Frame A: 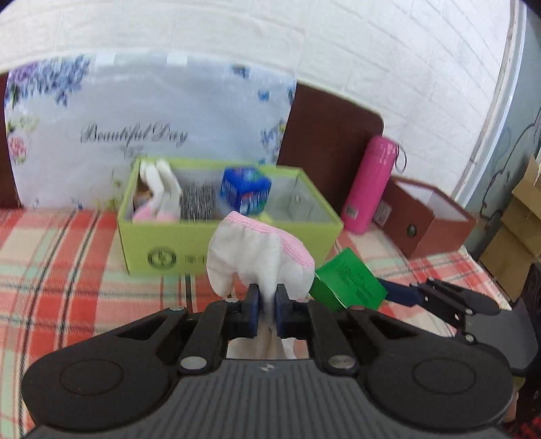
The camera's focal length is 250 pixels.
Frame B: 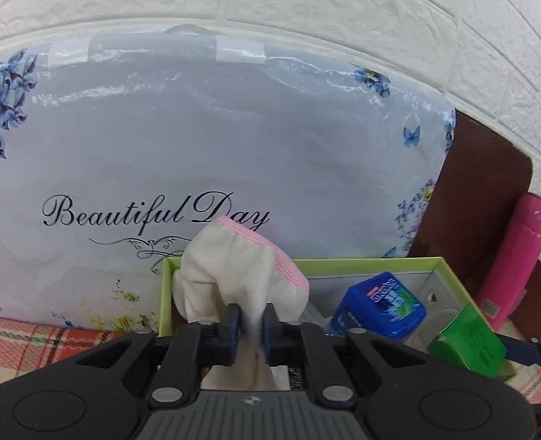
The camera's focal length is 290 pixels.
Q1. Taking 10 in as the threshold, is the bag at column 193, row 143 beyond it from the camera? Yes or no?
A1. no

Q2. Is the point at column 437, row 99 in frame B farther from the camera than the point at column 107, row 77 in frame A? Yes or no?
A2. no

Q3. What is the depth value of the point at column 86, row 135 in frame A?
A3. 11.3 in

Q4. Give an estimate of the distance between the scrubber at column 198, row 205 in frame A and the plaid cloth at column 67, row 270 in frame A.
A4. 8.4 in

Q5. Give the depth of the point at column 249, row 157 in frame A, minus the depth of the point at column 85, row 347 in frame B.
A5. 7.5 in

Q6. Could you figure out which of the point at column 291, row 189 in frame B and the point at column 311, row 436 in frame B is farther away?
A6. the point at column 291, row 189 in frame B

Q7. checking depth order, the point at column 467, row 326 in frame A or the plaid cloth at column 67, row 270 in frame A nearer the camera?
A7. the point at column 467, row 326 in frame A

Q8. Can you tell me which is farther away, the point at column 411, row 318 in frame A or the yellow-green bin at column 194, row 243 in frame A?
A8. the point at column 411, row 318 in frame A

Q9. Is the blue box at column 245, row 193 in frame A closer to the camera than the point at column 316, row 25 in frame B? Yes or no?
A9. no

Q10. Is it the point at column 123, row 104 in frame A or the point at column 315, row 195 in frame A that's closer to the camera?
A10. the point at column 123, row 104 in frame A

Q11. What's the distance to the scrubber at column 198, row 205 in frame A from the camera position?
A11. 14.1 in

